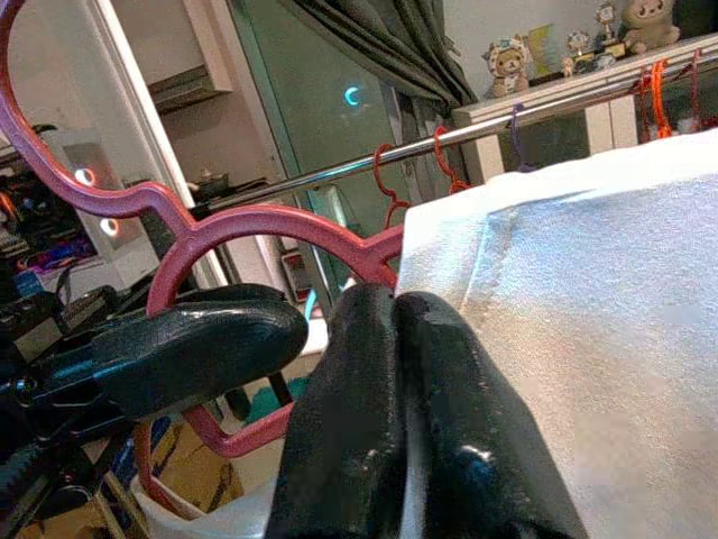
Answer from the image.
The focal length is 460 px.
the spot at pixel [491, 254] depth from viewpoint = 9.7 centimetres
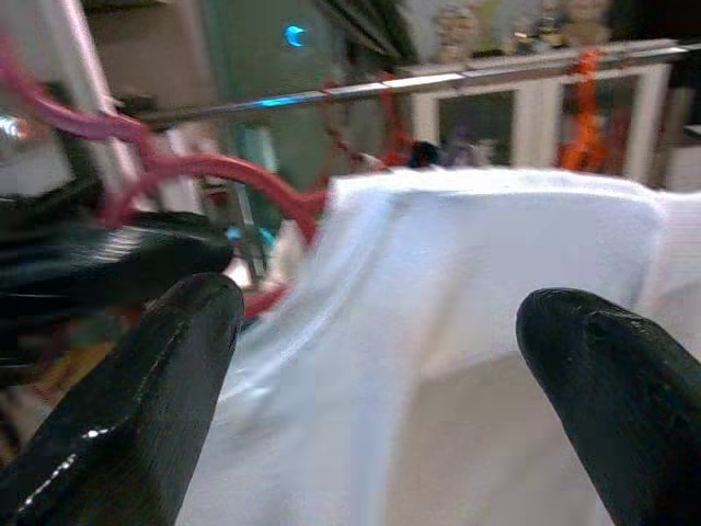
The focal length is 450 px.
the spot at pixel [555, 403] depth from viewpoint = 9.0 centimetres
